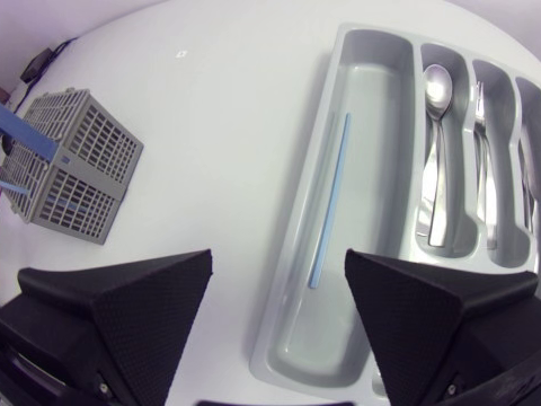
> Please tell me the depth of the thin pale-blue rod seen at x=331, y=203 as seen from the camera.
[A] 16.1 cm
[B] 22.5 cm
B
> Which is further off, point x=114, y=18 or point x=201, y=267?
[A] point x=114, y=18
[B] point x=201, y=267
A
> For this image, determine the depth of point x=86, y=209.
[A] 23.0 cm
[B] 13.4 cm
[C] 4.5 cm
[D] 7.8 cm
A
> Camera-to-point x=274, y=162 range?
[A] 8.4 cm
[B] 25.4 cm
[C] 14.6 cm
B
